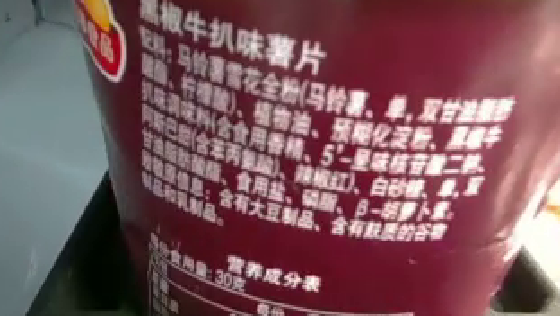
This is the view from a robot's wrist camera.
Question: Point x=27, y=85 and point x=17, y=255: which one is nearer to the camera?
Answer: point x=17, y=255

Question: Work out how far point x=26, y=232 is from the camera's viewpoint. In centimeters, please.
Answer: 24

Question: Which one is farther, camera-wise: point x=56, y=201 or point x=85, y=117?
Answer: point x=85, y=117

Question: Say the depth of point x=24, y=101. In centimeters, please.
Answer: 30

Question: Distance of point x=36, y=223 from the lens in centimeters?
Answer: 25

Question: What's the distance between point x=56, y=201 and point x=85, y=117 in centimeters?
Answer: 6

